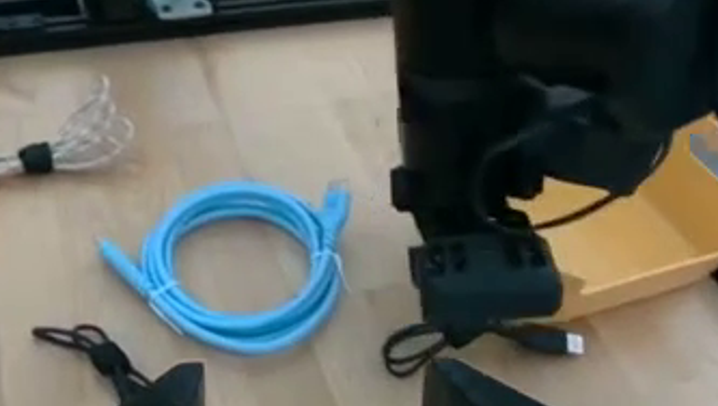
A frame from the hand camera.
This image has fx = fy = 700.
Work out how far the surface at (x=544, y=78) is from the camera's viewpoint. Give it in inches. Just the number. 10.7
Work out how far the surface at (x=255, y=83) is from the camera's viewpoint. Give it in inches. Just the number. 24.0
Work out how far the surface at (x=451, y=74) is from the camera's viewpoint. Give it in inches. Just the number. 12.1
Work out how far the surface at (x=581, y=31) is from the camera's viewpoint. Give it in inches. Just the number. 9.8
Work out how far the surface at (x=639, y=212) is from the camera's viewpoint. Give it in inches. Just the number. 22.1
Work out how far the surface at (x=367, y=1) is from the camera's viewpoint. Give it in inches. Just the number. 27.7
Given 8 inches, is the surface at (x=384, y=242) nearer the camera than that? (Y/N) N.
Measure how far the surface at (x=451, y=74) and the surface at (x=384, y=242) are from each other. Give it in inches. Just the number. 8.5
